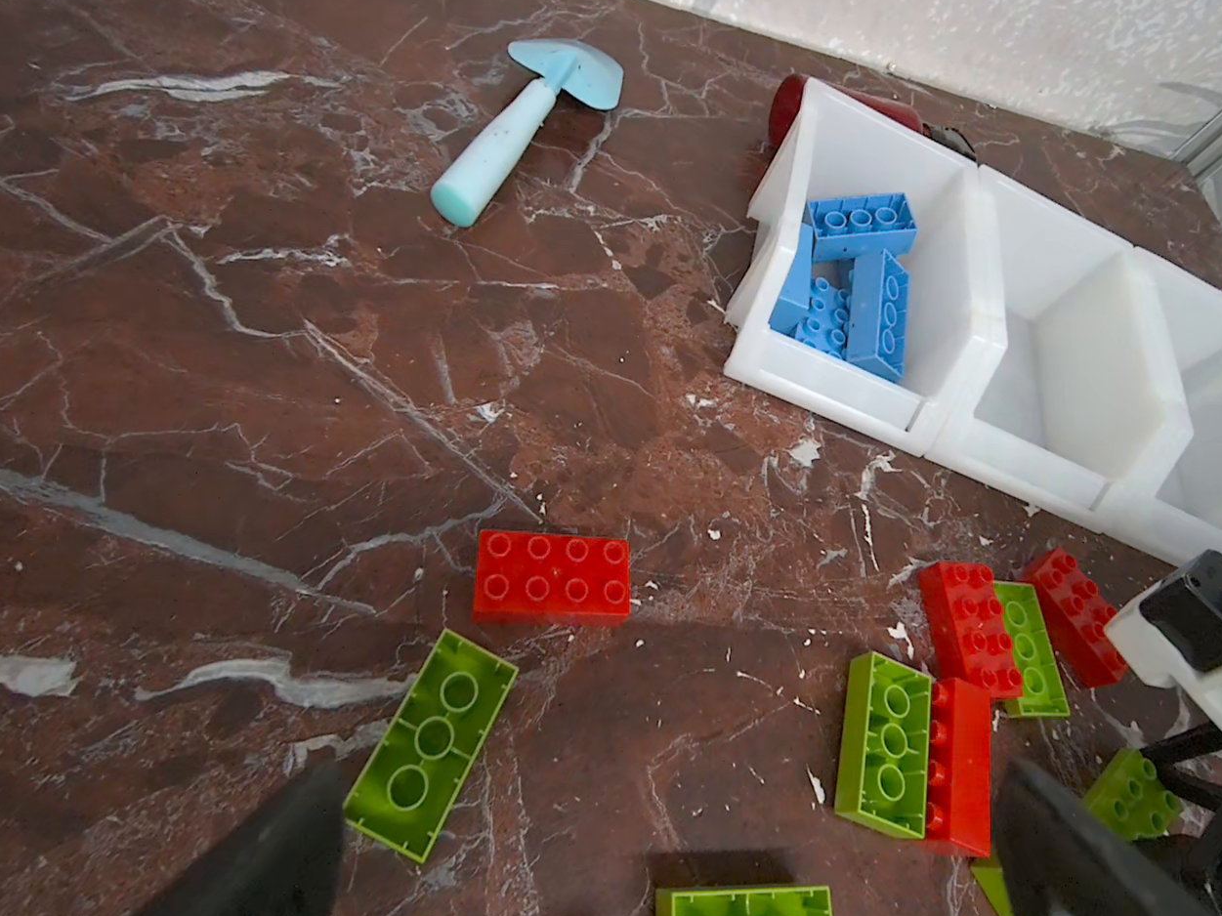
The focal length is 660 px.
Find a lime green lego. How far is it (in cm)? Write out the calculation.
Position in the image: (888, 692)
Edge pixels: (842, 743), (928, 748)
Size in pixels = sqrt((928 - 842)^2 + (748 - 743)^2) = 86 px
True size ≈ 4.0 cm
Depth = focal length * true size / size in pixels = 660 * 4.0 / 86 = 30.7 cm
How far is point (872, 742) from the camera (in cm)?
28.7
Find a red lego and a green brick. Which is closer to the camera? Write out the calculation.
Red lego: pixel (543, 578), depth ≈ 26.5 cm
Green brick: pixel (400, 803), depth ≈ 22.1 cm
Depths: 22.1 < 26.5
Closer to the camera: green brick
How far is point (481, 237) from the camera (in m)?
0.361
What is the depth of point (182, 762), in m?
0.222
